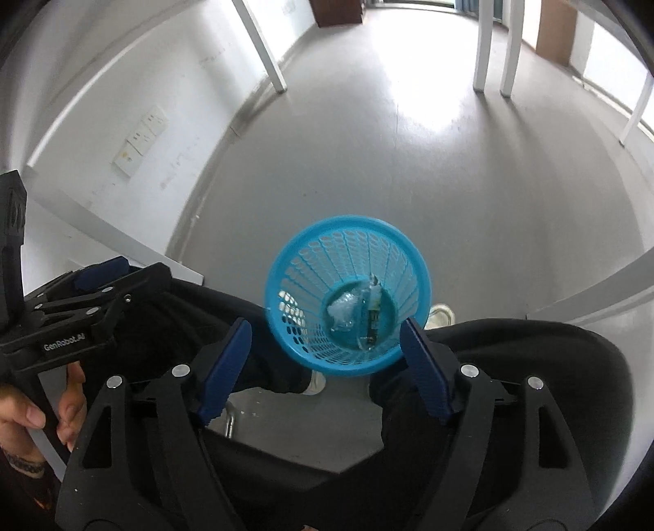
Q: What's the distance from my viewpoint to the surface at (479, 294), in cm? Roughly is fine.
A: 53cm
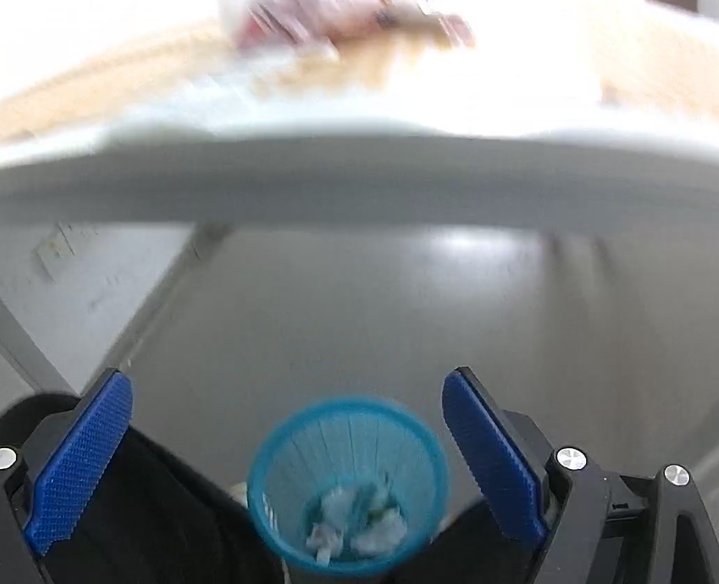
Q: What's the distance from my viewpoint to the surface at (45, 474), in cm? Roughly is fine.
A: 6cm
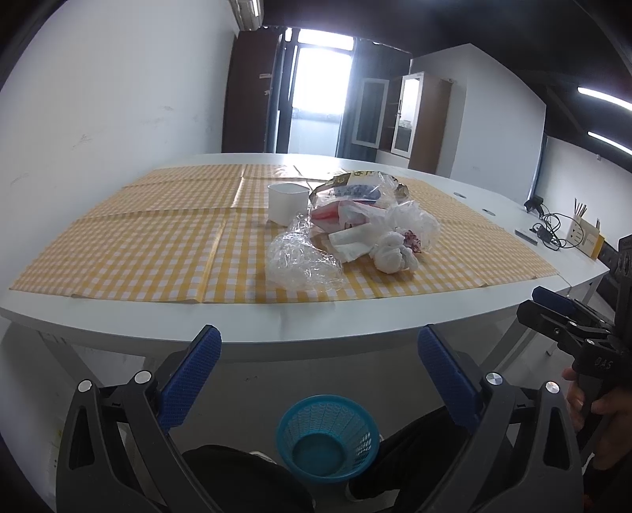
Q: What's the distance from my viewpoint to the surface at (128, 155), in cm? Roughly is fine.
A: 60cm
